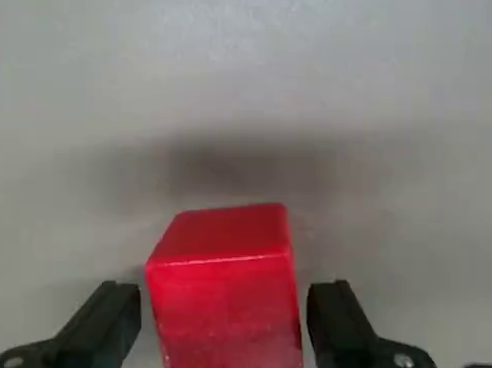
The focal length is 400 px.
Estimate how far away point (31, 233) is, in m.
0.175
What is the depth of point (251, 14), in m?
0.155
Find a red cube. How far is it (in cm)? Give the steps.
Pixel: (220, 267)
Endpoints: (152, 301), (295, 288)
Apparent size = sqrt((295 - 152)^2 + (301 - 288)^2) = 144 px
Real size: about 4.4 cm
Distance = focal length * real size / apparent size = 400 * 4.4 / 144 = 12.2 cm
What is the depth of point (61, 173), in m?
0.169
